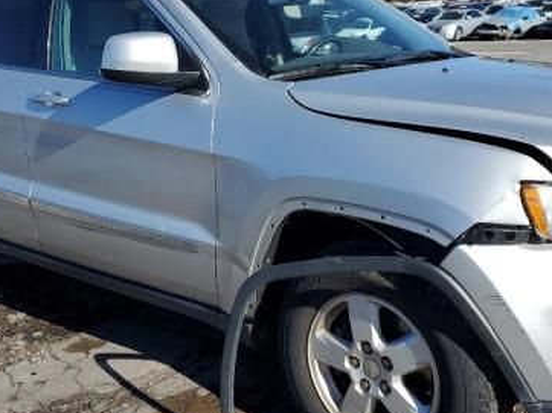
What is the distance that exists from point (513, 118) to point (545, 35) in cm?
3671

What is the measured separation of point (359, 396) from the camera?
2781mm

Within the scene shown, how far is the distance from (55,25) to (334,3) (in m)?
1.31

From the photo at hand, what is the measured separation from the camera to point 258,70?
3.05m

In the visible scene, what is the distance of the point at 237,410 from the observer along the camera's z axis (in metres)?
3.41

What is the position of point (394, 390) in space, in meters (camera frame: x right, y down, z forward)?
(0.38, 0.60, 2.67)

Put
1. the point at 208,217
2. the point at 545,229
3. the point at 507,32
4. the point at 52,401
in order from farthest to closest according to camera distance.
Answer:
1. the point at 507,32
2. the point at 52,401
3. the point at 208,217
4. the point at 545,229

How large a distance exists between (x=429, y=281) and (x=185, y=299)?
4.06 feet

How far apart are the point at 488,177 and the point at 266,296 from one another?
1.01 meters

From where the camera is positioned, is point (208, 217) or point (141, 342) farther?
point (141, 342)

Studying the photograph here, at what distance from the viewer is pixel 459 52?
3.80m

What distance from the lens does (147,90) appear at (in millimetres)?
3268

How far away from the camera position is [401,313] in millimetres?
2572

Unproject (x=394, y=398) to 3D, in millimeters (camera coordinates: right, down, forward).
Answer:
(385, 623, 2678)

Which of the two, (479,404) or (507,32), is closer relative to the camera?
(479,404)

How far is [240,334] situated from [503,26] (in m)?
35.9

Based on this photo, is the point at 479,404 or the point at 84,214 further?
the point at 84,214

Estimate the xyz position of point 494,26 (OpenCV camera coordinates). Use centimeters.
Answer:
(992, -816, 3642)

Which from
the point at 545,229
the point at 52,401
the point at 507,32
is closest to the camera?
the point at 545,229

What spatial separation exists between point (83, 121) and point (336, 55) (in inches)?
43.4

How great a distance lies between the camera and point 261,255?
2897mm

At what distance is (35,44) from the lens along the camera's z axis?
3.90 m

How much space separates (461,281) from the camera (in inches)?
90.9
